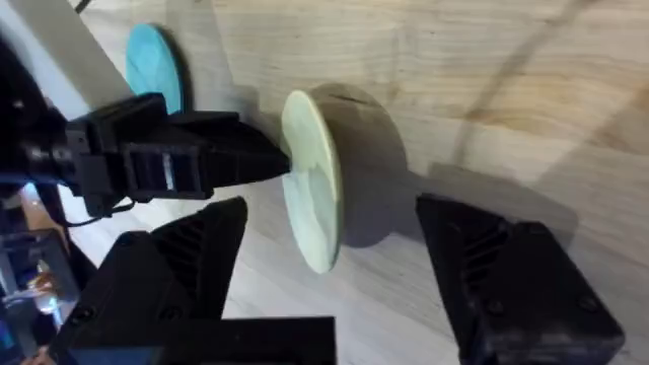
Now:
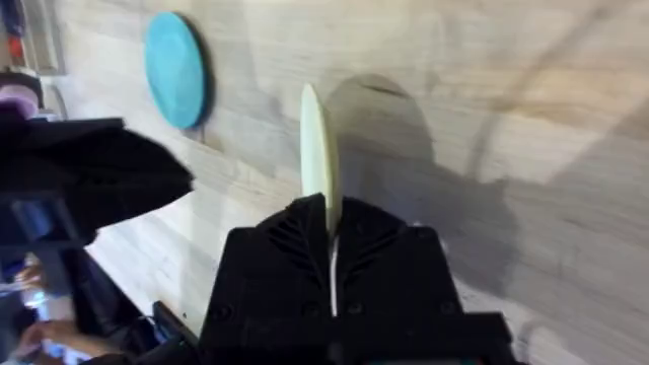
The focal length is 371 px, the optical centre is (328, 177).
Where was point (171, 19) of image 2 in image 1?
[148, 31]
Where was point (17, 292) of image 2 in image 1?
[31, 299]
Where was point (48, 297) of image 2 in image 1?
[61, 302]
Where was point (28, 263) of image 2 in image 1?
[40, 270]
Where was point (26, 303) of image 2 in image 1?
[42, 309]
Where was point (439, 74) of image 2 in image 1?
[400, 83]
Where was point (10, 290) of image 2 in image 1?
[24, 297]
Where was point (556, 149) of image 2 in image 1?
[515, 157]
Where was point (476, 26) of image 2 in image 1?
[432, 35]
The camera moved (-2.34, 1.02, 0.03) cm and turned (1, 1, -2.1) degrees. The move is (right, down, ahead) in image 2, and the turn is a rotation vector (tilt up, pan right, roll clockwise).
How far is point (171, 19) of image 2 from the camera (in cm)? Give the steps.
In image 1: (148, 31)
Lens distortion: small
With the camera's turn undone = (148, 31) rotated by (-1, -1, 2.1) degrees = (147, 31)
Disparity in x = 147 − 171 = -24 px
Pixels from centre = 147 − 328 = -181 px
Depth = (focal length × move right − pixels from centre × move ahead) ÷ disparity = (371 × (-2.34) − (-181) × 0.03) ÷ (-24) = (-868.14 − (-5.43)) ÷ (-24) = -862.71 ÷ (-24) = 35.9 cm
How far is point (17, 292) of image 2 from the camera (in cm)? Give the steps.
In image 1: (31, 299)
Lens distortion: small
With the camera's turn undone = (31, 299) rotated by (-1, -1, 2.1) degrees = (14, 297)
Disparity in y = 297 − 292 = 5 px, too small to triangulate
Depth ≈ 164.8 cm
